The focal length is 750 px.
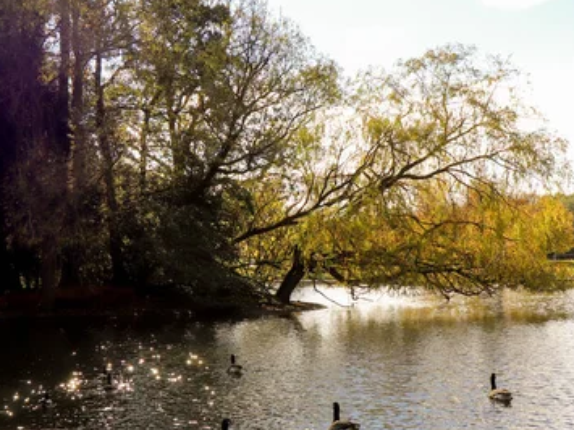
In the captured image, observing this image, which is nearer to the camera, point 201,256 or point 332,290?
point 201,256

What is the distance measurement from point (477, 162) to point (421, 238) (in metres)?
5.60

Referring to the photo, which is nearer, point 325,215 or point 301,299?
point 325,215

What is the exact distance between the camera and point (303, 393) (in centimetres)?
2124

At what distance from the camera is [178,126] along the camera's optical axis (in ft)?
159

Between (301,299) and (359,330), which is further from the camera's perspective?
(301,299)

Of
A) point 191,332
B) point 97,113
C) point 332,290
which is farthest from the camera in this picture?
point 332,290

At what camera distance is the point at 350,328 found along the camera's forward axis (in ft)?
124

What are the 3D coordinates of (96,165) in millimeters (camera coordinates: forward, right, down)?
(41112, -10426, -2689)

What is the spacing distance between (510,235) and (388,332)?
12.9 metres

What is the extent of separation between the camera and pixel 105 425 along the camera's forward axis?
58.8 ft

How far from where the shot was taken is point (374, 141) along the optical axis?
45.7 meters

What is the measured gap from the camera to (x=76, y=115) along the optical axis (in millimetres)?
41583

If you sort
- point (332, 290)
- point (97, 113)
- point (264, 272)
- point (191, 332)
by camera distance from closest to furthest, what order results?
point (191, 332) < point (97, 113) < point (264, 272) < point (332, 290)

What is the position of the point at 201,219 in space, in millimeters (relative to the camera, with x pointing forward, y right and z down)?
(44284, -5059, 245)

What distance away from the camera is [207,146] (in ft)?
148

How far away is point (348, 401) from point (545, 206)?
1180 inches

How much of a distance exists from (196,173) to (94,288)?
9126 mm

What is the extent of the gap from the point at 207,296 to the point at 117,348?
14.8 m

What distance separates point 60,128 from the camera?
138 ft

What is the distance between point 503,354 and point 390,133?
20121 mm

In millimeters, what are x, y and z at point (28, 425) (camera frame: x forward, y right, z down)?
(18010, -6255, 5105)

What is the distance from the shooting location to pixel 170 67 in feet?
145
